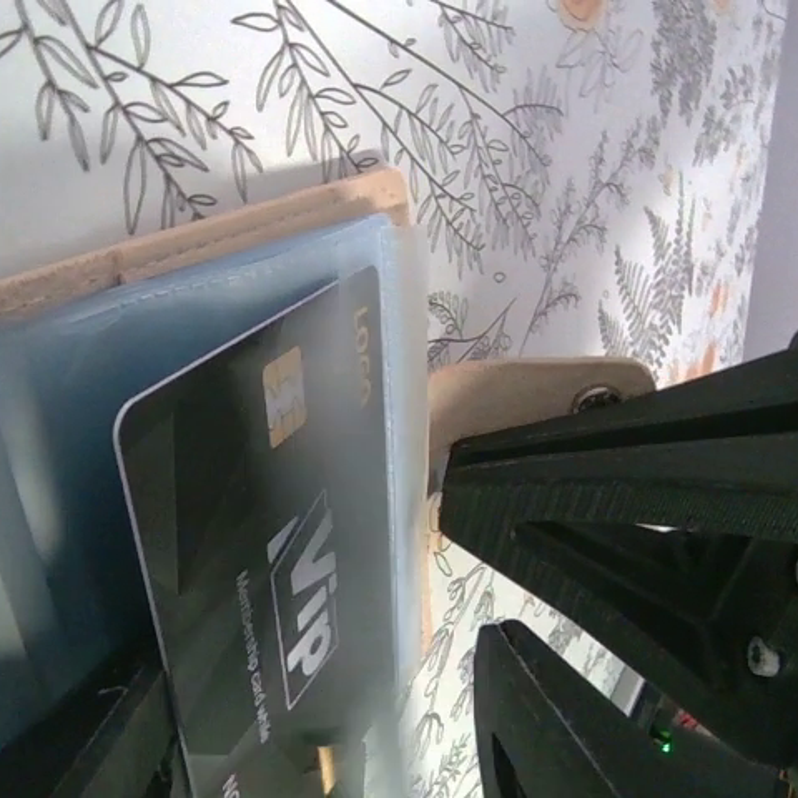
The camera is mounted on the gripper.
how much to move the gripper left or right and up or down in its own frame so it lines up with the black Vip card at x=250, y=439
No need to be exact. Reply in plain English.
It's 11 millimeters left and 29 millimeters up in the gripper's frame.
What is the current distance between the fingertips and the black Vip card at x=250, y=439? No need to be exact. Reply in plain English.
The gap is 32 millimeters.
